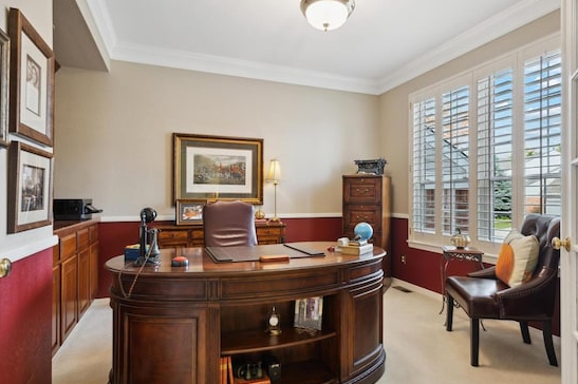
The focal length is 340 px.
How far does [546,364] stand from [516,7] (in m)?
2.97

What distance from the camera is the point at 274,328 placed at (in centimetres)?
209

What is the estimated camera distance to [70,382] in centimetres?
224

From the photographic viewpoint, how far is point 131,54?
3.97 metres

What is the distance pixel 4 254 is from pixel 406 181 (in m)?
4.22

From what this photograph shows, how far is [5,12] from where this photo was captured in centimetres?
147

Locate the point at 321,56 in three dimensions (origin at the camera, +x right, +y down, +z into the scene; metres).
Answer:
(0.41, -1.68, 4.26)

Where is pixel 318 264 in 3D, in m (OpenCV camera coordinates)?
(0.17, 0.42, 2.01)

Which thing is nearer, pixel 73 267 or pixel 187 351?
pixel 187 351

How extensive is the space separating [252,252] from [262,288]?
19.5 inches

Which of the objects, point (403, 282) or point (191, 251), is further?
point (403, 282)

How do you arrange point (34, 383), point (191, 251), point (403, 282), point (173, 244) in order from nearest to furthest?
1. point (34, 383)
2. point (191, 251)
3. point (173, 244)
4. point (403, 282)

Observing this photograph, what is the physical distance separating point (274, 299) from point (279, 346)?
279mm

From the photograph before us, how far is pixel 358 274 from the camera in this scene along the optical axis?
2.17 metres

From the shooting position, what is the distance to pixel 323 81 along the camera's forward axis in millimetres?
4906

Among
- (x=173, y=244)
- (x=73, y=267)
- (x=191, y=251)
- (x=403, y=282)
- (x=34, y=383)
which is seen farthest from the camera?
(x=403, y=282)

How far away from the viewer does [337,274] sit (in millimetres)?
2074

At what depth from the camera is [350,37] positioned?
147 inches

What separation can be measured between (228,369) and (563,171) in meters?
1.99

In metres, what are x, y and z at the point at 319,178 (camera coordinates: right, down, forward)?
(0.44, -0.19, 4.92)

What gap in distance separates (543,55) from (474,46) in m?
0.78

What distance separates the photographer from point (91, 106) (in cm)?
388
